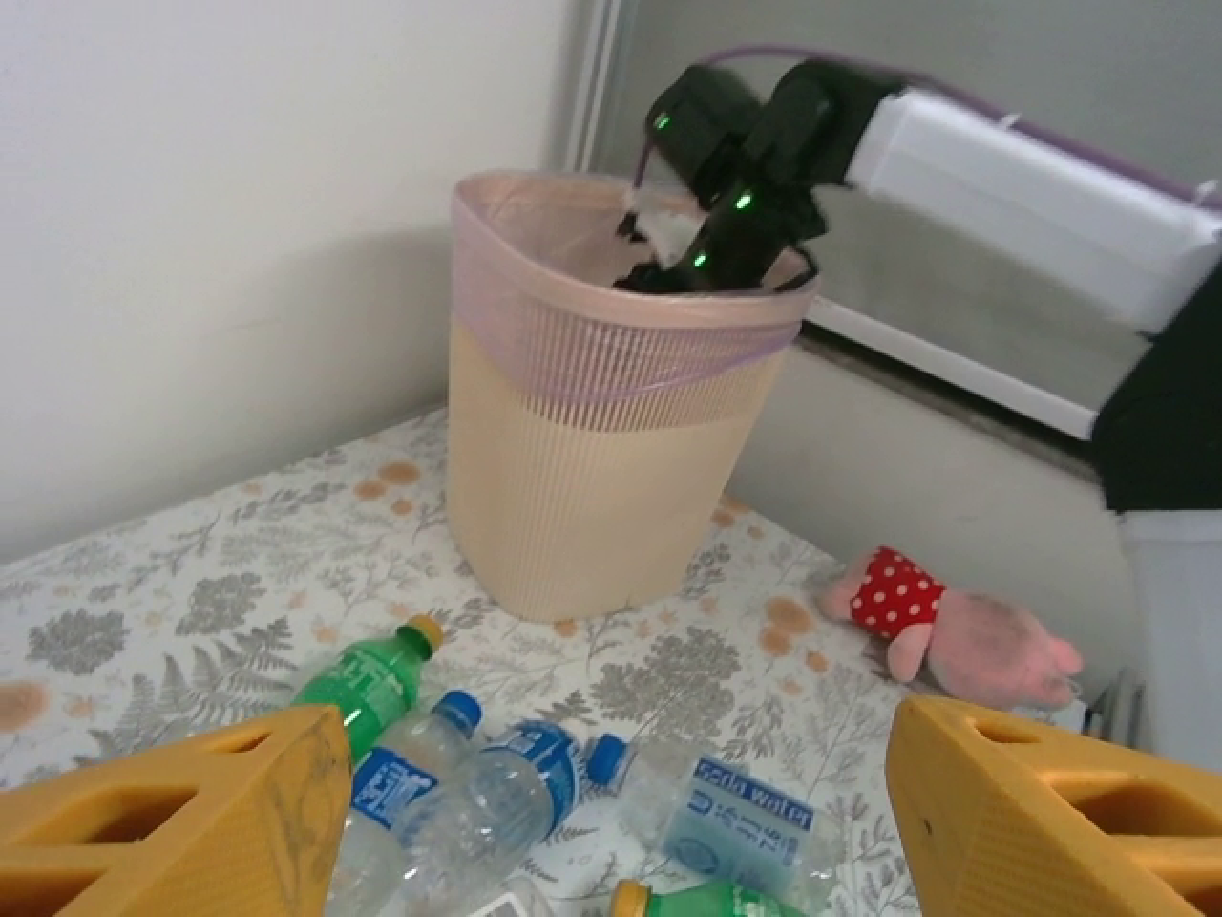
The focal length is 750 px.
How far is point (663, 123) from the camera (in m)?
0.50
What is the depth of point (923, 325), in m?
0.77
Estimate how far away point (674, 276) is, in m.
0.54
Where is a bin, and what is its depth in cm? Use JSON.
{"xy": [604, 405], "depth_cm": 49.4}
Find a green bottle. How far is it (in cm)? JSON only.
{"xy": [371, 682], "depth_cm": 47.0}
